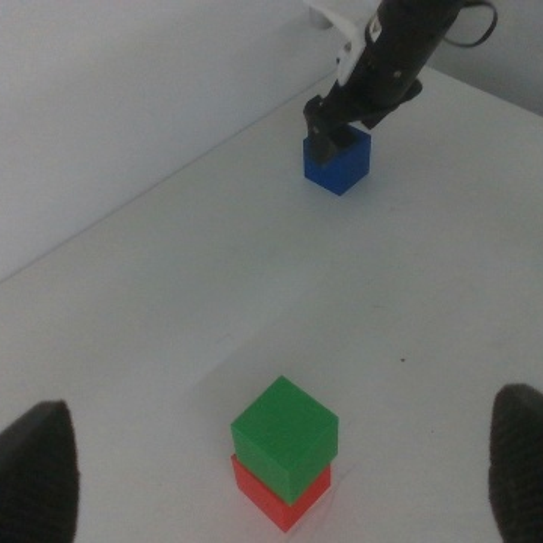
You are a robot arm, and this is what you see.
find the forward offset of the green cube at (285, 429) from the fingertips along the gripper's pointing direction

Looks like 25.7 cm.

